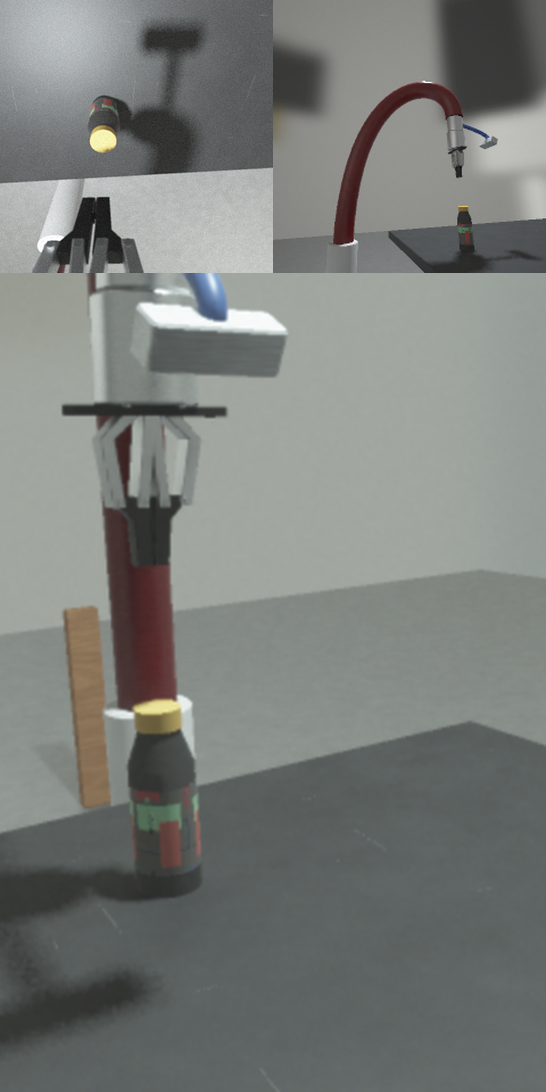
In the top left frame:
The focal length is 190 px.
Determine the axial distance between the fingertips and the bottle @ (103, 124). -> Something like 4.1 inches.
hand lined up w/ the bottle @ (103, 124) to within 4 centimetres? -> Yes.
